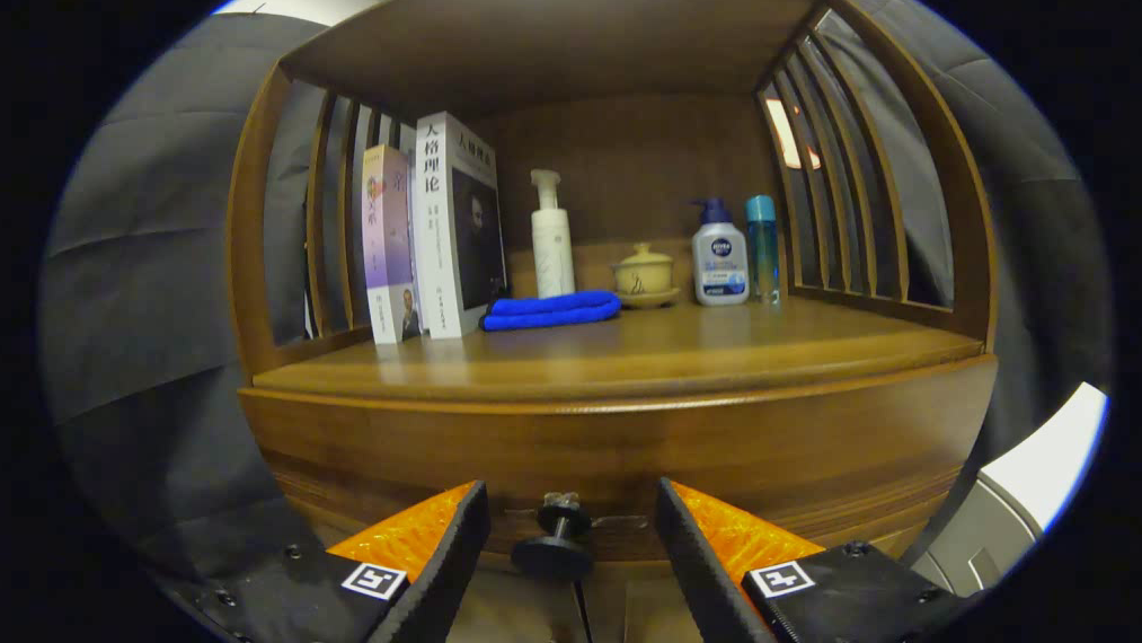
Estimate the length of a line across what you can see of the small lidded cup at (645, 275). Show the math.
Physical span ≈ 6.9 cm
Opposite edges: (614, 281), (673, 271)
Apparent span = √((673 - 614)² + (281 - 271)²) = 60 px
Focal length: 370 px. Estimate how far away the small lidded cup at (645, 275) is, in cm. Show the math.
Distance from the camera = focal length × physical span / apparent span = 370 × 6.9 / 60 = 42.5 cm
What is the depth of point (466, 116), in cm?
46.2
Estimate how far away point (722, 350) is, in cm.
20.3
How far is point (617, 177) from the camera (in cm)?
46.8
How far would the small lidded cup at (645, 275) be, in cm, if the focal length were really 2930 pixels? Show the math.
Distance from the camera = focal length × physical span / apparent span = 2930 × 6.9 / 60 = 336.9 cm
